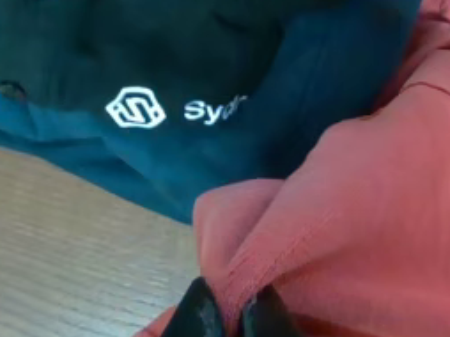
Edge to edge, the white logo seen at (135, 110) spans 20 mm.
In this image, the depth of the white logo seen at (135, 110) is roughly 234 mm.
